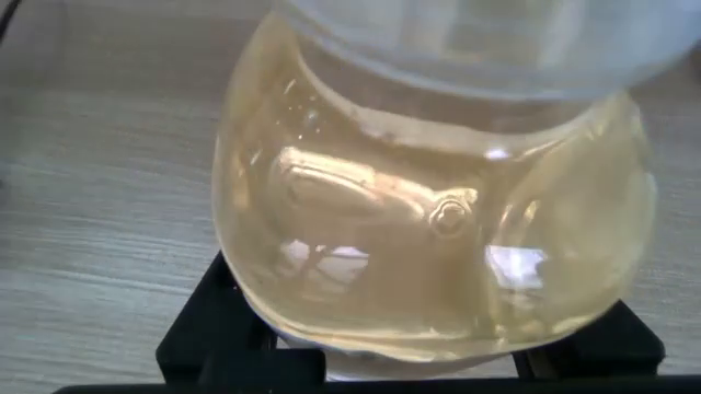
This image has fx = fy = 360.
<question>What's the 3D distance pixel (69, 234) to pixel (79, 87)?</question>
<answer>They're about 123 mm apart.</answer>
<question>Any idea how far pixel (173, 182) is from pixel (60, 229)?</question>
<answer>Roughly 68 mm in a straight line.</answer>
<question>need distance pixel (200, 147) to pixel (180, 117)</question>
<answer>It's about 32 mm.</answer>
<question>What is the range offset of pixel (79, 87) behind pixel (69, 234)?</question>
<answer>54 mm farther.</answer>
